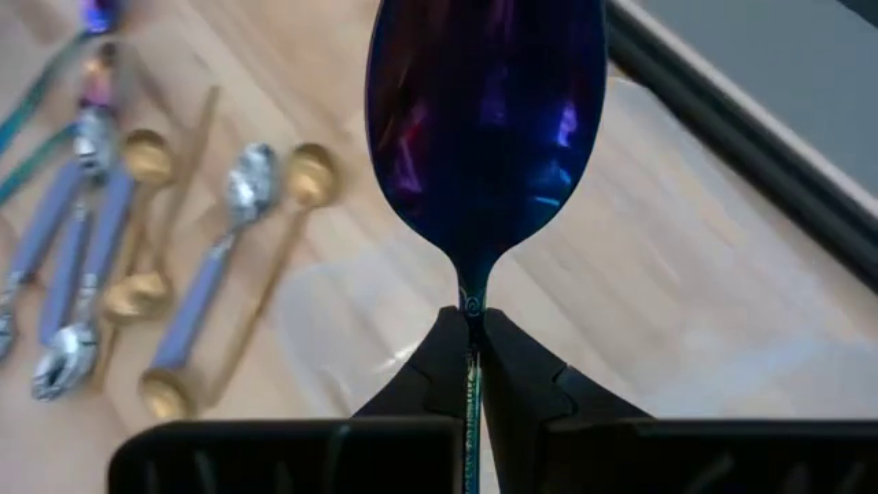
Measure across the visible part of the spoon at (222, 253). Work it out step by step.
Physical size ≈ 17.8 cm
Edge pixels: (158, 415), (265, 146)
Size in the image = √((265 - 158)² + (415 - 146)²) = 289 px
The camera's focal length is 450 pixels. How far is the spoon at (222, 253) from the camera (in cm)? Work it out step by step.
Depth = focal length × physical size / size in the image = 450 × 17.8 / 289 = 27.7 cm
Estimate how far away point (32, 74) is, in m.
0.347
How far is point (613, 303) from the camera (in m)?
0.251
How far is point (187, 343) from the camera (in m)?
0.283
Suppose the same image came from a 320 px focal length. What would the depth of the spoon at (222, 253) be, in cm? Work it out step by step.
Depth = focal length × physical size / size in the image = 320 × 17.8 / 289 = 19.7 cm
